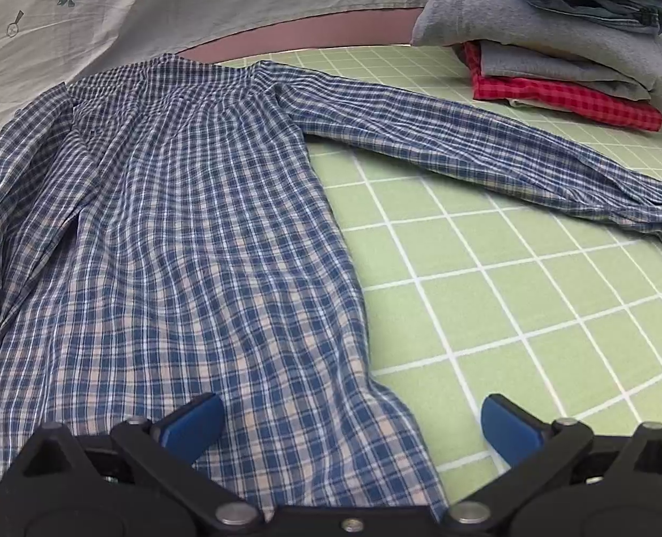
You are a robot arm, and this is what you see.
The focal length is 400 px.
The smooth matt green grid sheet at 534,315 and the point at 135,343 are 7.7 in apart.
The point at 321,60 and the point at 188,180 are 13.1 in apart.
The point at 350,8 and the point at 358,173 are 17.5 in apart.
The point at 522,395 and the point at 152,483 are 5.7 in apart.
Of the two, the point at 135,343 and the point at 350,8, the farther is the point at 350,8.
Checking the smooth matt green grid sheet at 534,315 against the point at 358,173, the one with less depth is the smooth matt green grid sheet at 534,315.
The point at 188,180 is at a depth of 10.9 in.
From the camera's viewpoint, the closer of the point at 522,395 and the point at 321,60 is the point at 522,395.
